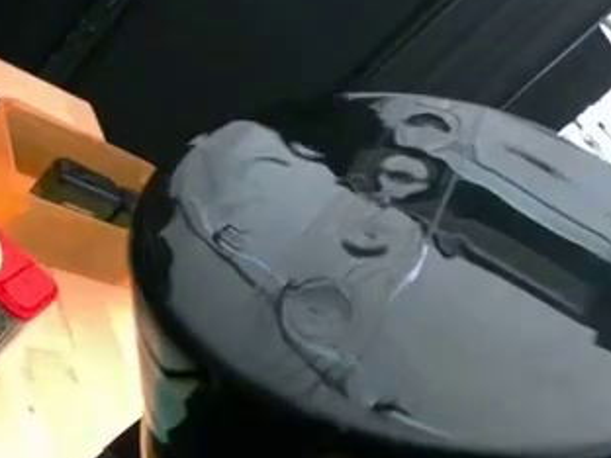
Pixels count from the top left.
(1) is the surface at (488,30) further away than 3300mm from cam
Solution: No.
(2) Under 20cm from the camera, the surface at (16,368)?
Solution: No.
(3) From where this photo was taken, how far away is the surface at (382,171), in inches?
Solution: 2.7in.
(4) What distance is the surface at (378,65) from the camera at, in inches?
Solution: 58.8in.
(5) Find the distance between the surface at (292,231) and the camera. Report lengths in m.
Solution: 0.061m.
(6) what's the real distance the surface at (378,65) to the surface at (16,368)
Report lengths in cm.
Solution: 122.1cm.
